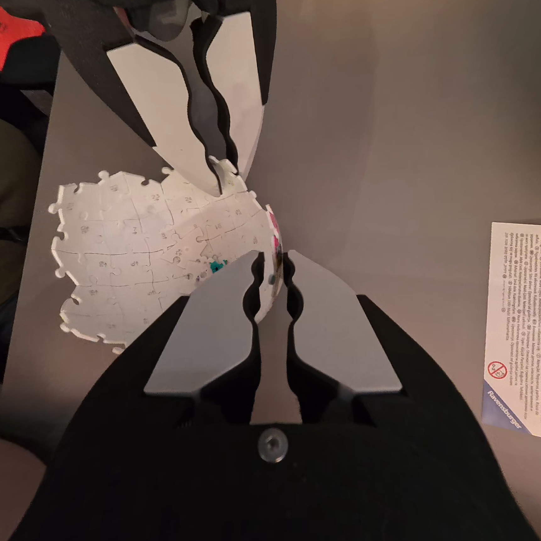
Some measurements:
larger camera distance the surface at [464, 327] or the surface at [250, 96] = The surface at [464, 327].
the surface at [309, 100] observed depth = 9.2 in.
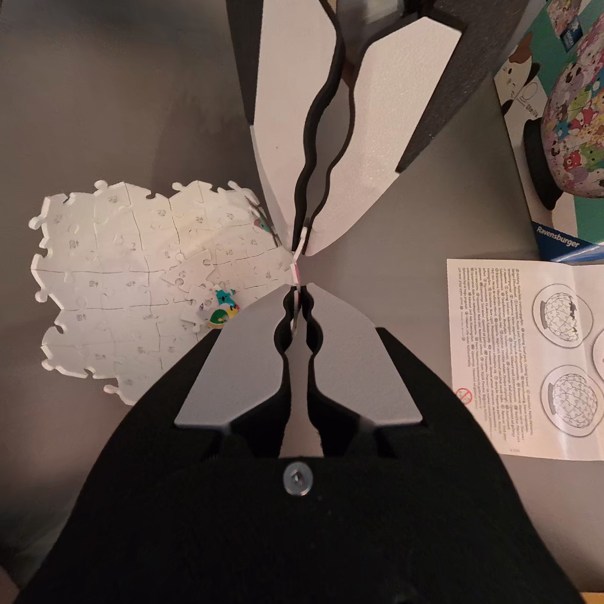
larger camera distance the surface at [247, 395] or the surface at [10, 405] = The surface at [10, 405].
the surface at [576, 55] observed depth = 7.0 in.
